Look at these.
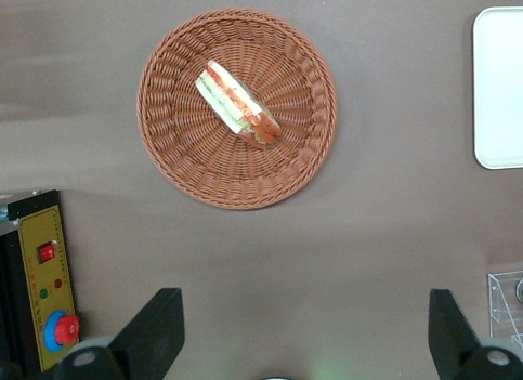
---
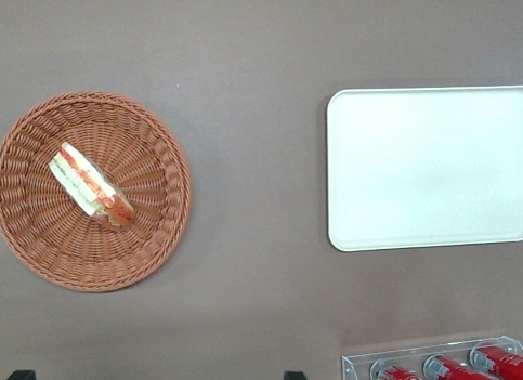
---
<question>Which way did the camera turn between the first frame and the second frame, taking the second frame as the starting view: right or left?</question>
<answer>Left.</answer>
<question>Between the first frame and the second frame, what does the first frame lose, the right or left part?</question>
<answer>Right.</answer>
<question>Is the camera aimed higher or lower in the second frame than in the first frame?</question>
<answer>Higher.</answer>
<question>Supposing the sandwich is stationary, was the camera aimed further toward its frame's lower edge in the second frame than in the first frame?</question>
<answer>No.</answer>
